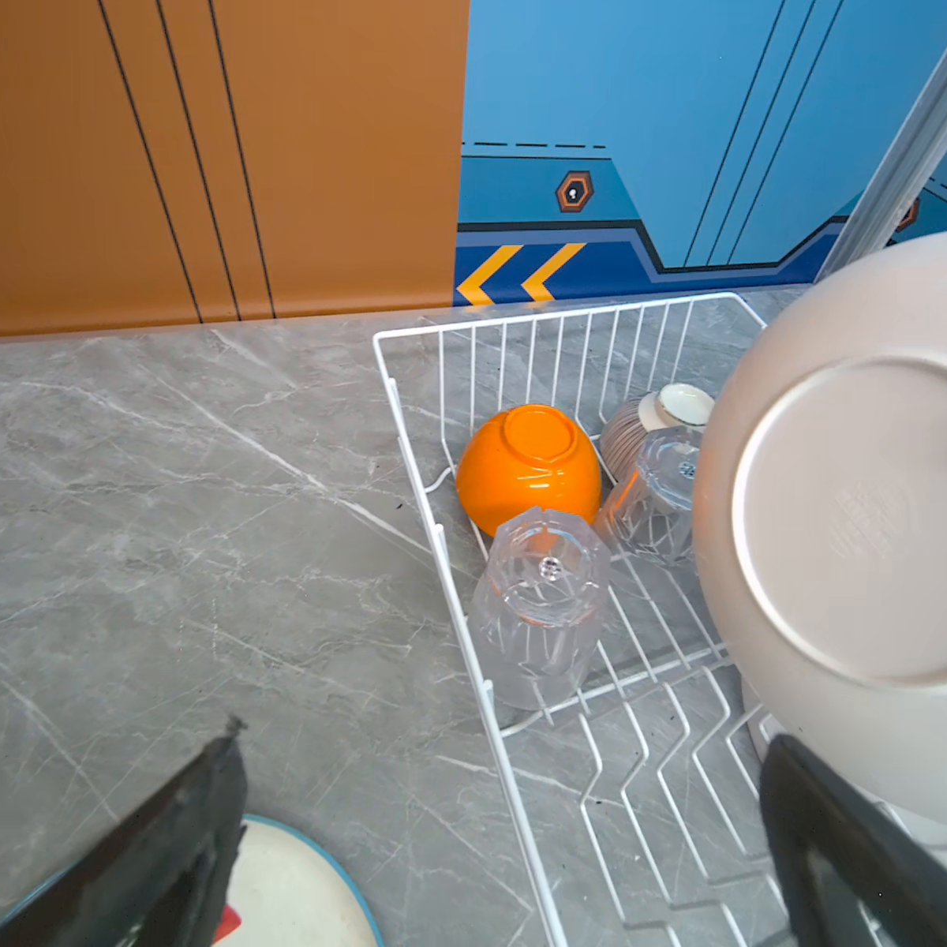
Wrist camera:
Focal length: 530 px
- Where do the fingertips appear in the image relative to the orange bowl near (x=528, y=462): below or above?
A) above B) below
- B)
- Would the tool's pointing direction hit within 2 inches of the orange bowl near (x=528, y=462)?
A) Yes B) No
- B)
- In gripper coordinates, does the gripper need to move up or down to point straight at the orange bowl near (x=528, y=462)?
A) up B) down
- B)
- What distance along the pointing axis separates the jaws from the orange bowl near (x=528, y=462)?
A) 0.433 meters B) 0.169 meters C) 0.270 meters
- C)
